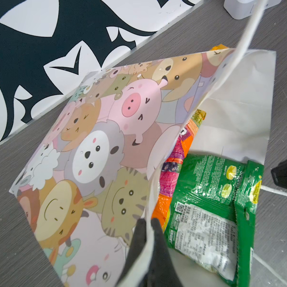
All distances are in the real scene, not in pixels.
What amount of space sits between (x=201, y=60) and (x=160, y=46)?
1.059ft

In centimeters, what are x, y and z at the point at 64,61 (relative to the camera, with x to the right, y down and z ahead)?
(-18.7, -18.2, 37.5)

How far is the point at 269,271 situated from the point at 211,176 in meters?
0.159

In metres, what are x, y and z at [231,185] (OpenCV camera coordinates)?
(0.110, 0.050, 0.203)

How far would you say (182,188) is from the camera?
21.4cm

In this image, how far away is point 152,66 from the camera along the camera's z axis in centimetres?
17.2

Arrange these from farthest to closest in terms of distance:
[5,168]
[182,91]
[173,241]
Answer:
[5,168] > [173,241] > [182,91]

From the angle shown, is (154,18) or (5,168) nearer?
(5,168)

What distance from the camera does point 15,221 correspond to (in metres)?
0.320

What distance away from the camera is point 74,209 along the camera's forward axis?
15.4 centimetres

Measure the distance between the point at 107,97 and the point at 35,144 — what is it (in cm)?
26.9

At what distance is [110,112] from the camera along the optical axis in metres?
0.183

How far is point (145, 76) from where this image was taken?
0.173m

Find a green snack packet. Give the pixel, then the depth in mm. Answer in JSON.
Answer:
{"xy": [209, 198], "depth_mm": 204}

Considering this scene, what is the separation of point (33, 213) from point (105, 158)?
0.103m

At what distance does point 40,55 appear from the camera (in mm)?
341

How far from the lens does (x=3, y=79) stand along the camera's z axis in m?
0.333

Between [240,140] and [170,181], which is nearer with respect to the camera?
[170,181]
